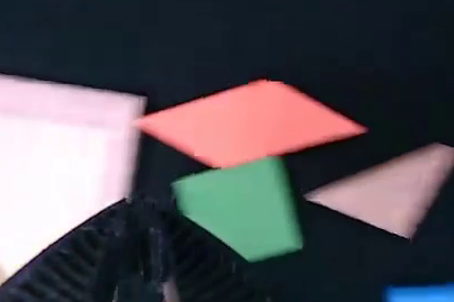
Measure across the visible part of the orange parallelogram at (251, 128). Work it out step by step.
Physical size ≈ 2.6 cm
Endpoints: (241, 85), (259, 157)
Apparent size = √((259 − 241)² + (157 − 85)²) = 74 px
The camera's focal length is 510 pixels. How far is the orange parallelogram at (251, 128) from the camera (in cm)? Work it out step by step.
Depth = focal length × physical size / apparent size = 510 × 2.6 / 74 = 17.9 cm
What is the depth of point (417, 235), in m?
0.184
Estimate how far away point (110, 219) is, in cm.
12.2
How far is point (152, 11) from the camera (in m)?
0.176
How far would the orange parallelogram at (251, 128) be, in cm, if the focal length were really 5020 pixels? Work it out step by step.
Depth = focal length × physical size / apparent size = 5020 × 2.6 / 74 = 176.4 cm
